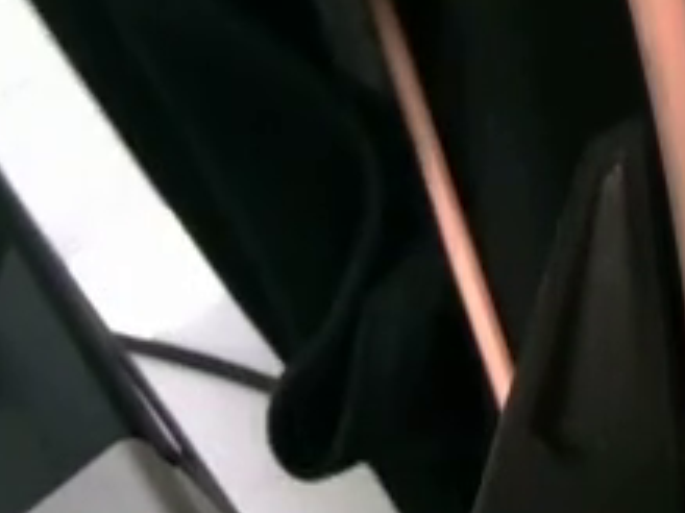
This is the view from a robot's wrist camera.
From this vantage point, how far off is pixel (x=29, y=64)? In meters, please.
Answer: ~1.553 m
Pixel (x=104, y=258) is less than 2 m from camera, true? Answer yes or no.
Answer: yes
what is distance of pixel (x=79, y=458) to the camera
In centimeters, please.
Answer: ~40.6 cm
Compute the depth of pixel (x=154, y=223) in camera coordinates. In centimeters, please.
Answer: ~138.2 cm
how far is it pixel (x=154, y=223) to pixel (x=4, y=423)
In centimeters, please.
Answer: ~97.1 cm
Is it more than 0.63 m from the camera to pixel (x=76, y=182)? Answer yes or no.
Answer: yes
